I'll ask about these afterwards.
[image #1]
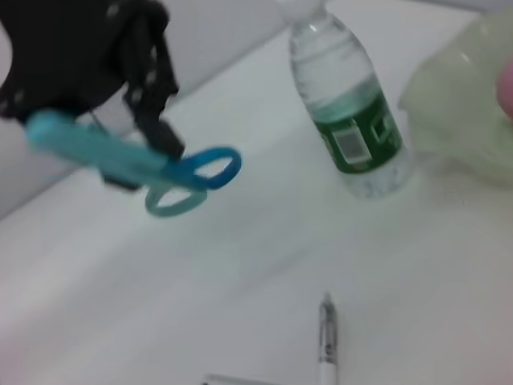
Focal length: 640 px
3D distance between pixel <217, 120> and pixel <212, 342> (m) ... 0.36
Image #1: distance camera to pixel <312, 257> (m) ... 0.51
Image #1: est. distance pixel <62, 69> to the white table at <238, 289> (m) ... 0.23
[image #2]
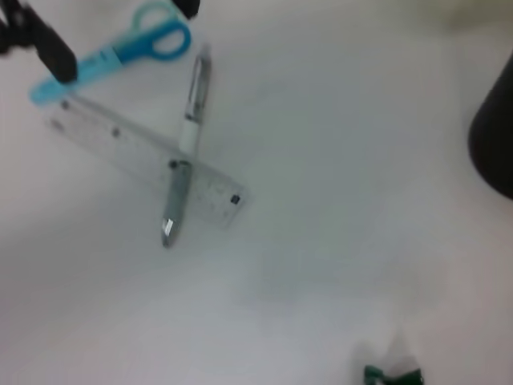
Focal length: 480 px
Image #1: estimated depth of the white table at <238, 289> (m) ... 0.52
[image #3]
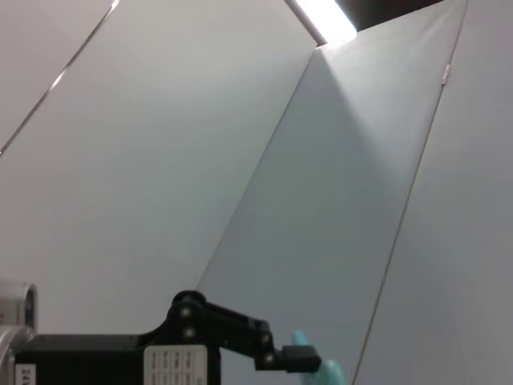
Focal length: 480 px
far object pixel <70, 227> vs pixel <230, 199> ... pixel <230, 199>
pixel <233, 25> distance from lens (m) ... 1.00
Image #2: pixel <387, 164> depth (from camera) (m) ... 0.30
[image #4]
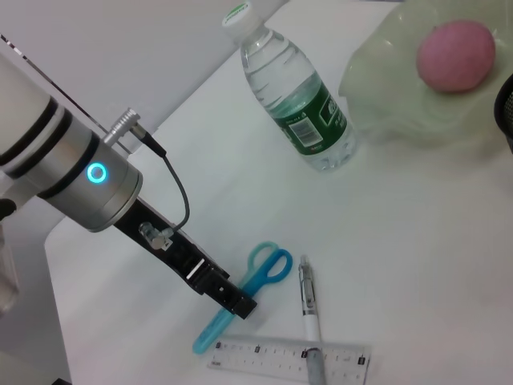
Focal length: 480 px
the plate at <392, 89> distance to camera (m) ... 0.49
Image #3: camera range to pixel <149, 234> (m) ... 0.86
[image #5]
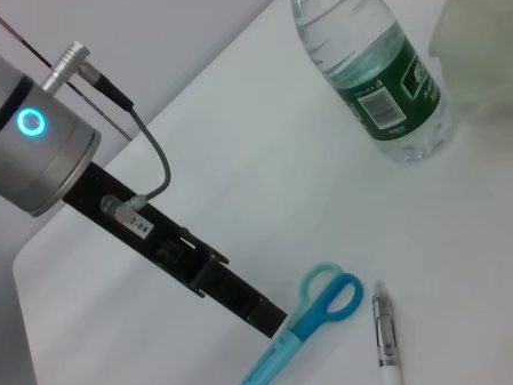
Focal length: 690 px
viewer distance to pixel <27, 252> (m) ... 0.83
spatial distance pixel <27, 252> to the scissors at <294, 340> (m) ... 0.48
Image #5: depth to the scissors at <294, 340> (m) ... 0.44
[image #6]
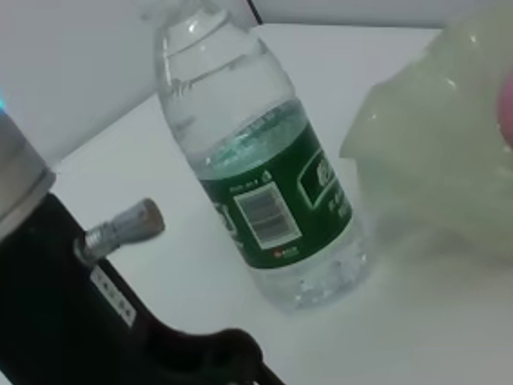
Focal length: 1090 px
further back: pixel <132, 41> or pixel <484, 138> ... pixel <132, 41>
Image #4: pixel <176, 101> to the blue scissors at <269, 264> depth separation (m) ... 0.40
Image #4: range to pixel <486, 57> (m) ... 0.42
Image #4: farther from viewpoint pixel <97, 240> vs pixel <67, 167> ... pixel <97, 240>
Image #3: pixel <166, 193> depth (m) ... 0.88
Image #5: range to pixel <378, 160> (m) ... 0.53
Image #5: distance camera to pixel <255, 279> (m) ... 0.52
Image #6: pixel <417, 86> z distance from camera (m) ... 0.58
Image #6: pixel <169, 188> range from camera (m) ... 0.75
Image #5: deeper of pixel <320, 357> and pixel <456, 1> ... pixel <456, 1>
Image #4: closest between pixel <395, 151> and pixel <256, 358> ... pixel <256, 358>
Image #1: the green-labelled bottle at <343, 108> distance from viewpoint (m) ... 0.48
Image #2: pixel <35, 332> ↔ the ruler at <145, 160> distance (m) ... 0.12
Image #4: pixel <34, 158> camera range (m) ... 0.31
